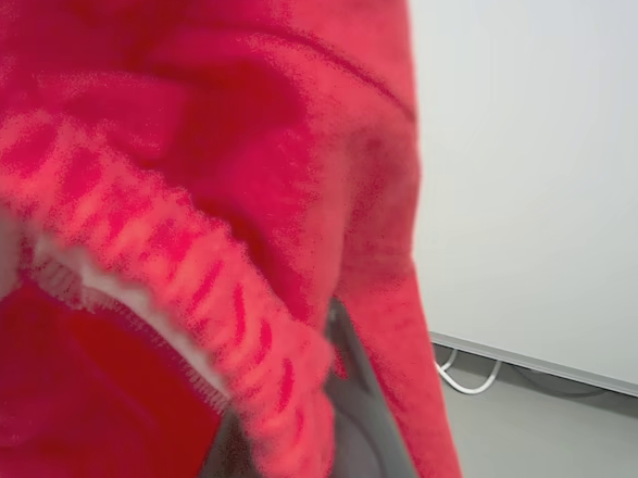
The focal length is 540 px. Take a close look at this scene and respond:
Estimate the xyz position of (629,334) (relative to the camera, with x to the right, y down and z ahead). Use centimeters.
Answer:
(36.9, 11.3, 62.4)

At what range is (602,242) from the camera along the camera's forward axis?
1.918 feet

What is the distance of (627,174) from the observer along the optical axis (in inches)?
21.24

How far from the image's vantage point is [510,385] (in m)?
0.76

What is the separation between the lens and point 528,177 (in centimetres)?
58.4

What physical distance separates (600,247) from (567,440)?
0.27 meters

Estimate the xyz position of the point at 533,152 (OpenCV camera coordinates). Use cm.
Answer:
(22.4, -9.0, 56.9)

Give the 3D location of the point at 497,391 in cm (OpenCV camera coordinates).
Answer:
(25.7, 22.1, 75.4)

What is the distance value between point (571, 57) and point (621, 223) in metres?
0.18

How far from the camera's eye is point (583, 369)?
676mm

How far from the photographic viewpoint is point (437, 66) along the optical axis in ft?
1.85

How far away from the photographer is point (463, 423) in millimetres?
710

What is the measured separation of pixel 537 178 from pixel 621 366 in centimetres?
27.5

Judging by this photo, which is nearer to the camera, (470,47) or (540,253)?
(470,47)

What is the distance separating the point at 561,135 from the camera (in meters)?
0.55

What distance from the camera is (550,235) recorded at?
605mm

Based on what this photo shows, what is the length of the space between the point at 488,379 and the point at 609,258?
272 mm

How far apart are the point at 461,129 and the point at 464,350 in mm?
316
